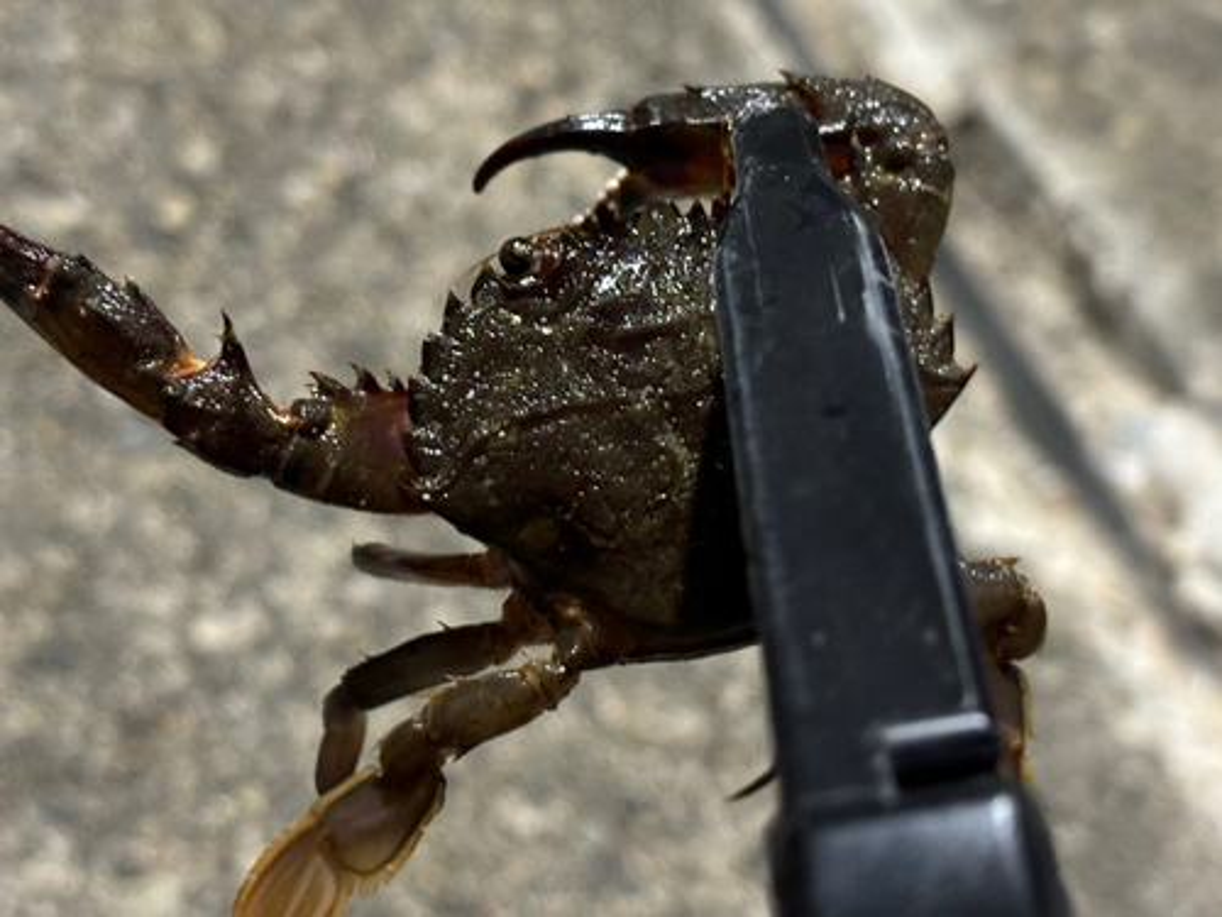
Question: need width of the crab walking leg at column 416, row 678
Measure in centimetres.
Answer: Roughly 0.7 centimetres.

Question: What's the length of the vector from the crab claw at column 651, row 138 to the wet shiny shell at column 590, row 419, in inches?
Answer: Roughly 1.7 inches.

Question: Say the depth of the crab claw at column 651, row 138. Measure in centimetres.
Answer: I'd say 25.6 centimetres.

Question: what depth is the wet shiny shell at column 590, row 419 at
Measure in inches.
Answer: It's about 9.3 inches away.

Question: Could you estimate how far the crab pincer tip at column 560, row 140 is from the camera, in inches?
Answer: Roughly 10.1 inches.

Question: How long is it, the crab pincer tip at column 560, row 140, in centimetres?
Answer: Roughly 2.1 centimetres at its longest.

